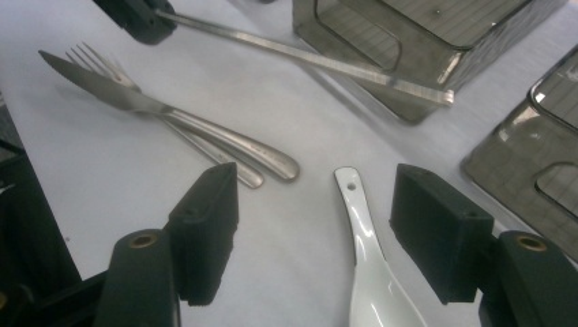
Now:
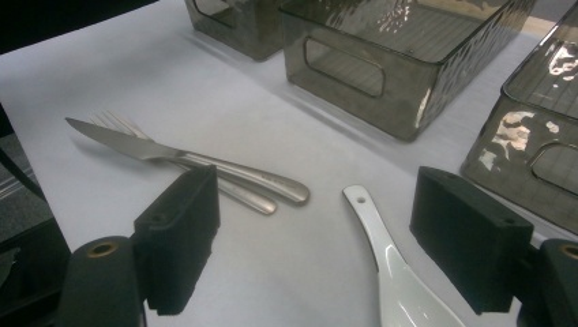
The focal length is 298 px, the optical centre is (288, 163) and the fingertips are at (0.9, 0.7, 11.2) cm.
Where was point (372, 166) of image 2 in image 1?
[370, 147]
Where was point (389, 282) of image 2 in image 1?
[364, 277]
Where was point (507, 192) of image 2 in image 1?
[504, 196]
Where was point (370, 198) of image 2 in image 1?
[360, 184]
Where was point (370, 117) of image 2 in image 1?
[376, 91]
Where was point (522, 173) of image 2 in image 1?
[523, 180]
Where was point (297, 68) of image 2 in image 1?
[305, 19]
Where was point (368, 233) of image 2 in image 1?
[352, 224]
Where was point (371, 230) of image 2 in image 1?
[356, 220]
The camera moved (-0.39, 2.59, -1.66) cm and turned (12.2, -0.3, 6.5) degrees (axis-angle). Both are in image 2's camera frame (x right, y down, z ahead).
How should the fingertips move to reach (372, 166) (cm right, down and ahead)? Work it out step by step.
Match in image 1: (370, 147)
Lens distortion: small
Without the rotation = (370, 147) rotated by (-12.2, 0.3, -6.5) degrees = (374, 201)
Shift in y = 201 - 166 = 35 px
Pixels from centre = 201 - 163 = 38 px
Depth = (focal length * move down - pixels from centre * move ahead) / shift = (298 * 2.59 - 38 * (-1.66)) / 35 = (771.82 - (-63.08)) / 35 = 834.9 / 35 = 23.9 cm
Right of the camera = (x - centre x) * depth / focal length = (372 - 288) * 23.9 / 298 = 6.7 cm
Down from the camera = (y - centre y) * depth / focal length = (166 - 163) * 23.9 / 298 = 0.2 cm
From the fingertips = (right, down, depth) - fingertips = (6.7, 0.2, 23.9) - (0.9, 0.7, 11.2) = (5.8, -0.5, 12.7) cm
Between the fingers? no
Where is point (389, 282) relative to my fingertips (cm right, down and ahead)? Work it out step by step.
Match in image 1: (364, 277)
Lens distortion: small
Without the rotation = (364, 277) rotated by (-12.2, 0.3, -6.5) degrees = (392, 347)
Shift in y = 347 - 282 = 65 px
Pixels from centre = 347 - 163 = 184 px
Depth = (focal length * move down - pixels from centre * move ahead) / shift = (298 * 2.59 - 184 * (-1.66)) / 65 = (771.82 - (-305.44)) / 65 = 1077.26 / 65 = 16.6 cm
Right of the camera = (x - centre x) * depth / focal length = (389 - 288) * 16.6 / 298 = 5.6 cm
Down from the camera = (y - centre y) * depth / focal length = (282 - 163) * 16.6 / 298 = 6.6 cm
From the fingertips = (right, down, depth) - fingertips = (5.6, 6.6, 16.6) - (0.9, 0.7, 11.2) = (4.7, 5.9, 5.4) cm
Between the fingers? no
